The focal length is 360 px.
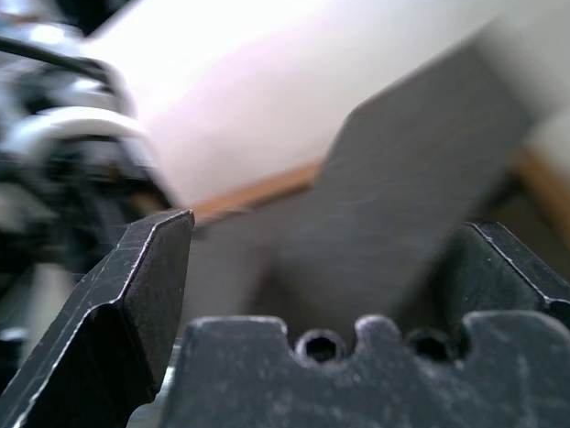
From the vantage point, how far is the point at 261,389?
0.047 meters

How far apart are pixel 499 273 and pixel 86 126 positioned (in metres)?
0.146

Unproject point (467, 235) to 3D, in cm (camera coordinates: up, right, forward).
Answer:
(-0.5, 4.2, 8.3)

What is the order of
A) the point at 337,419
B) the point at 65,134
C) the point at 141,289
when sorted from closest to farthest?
the point at 337,419
the point at 141,289
the point at 65,134

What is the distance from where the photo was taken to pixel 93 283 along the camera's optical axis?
0.063 metres

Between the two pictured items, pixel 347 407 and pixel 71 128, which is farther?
pixel 71 128

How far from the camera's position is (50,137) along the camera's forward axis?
0.136 meters

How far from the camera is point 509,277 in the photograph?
2.72 inches

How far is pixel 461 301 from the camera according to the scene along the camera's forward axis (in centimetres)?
8.5

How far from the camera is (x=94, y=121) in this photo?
0.142 m

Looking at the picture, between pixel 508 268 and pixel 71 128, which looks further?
pixel 71 128

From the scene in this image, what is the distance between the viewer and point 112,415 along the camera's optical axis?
6.2 cm

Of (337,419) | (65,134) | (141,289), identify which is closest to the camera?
(337,419)

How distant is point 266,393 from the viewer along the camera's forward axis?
46 millimetres

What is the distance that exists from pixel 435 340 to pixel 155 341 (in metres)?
0.051

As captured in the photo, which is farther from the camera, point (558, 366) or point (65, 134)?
point (65, 134)

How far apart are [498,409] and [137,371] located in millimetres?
57

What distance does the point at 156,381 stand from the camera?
0.069 m

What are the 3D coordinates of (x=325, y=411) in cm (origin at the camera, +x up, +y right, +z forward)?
(-2.4, 0.5, 4.3)

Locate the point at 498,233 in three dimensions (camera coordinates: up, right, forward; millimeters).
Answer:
(-4, 47, 80)
